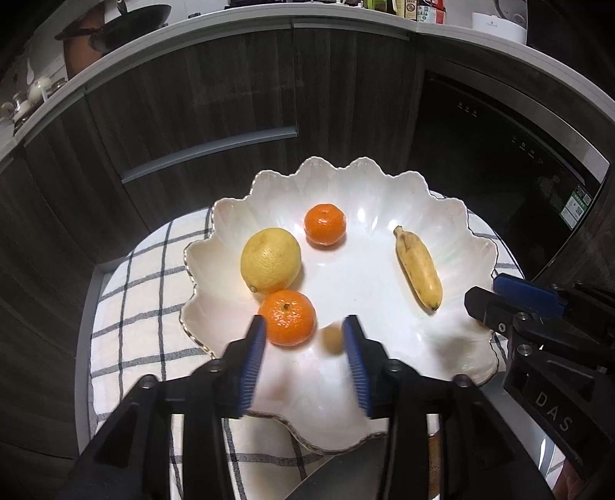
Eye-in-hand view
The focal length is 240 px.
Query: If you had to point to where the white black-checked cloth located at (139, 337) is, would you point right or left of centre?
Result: Left
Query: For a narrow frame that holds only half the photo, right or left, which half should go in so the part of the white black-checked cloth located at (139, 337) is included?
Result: Left
